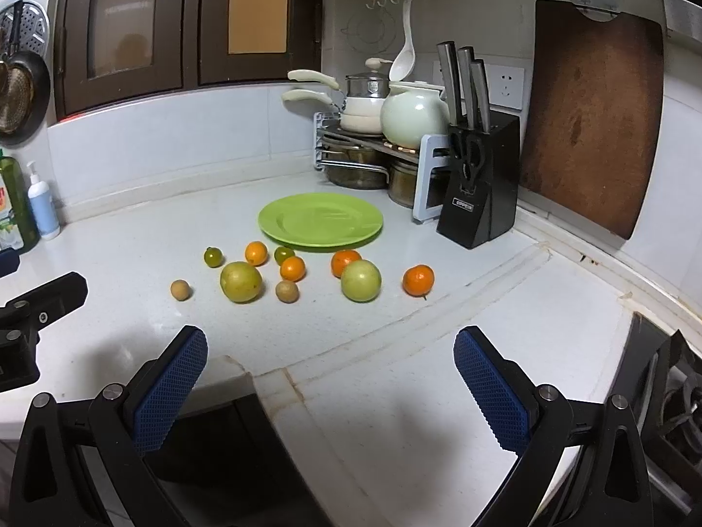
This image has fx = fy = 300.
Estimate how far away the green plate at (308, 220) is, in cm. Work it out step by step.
Real span ≈ 21.6 cm
Edge pixels: (258, 220), (382, 220)
Apparent span = 382 - 258 = 124 px
Depth = focal length · real span / apparent span = 300 · 21.6 / 124 = 52.3 cm
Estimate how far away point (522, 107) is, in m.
0.47
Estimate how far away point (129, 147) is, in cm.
57.1
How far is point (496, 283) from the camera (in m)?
0.39
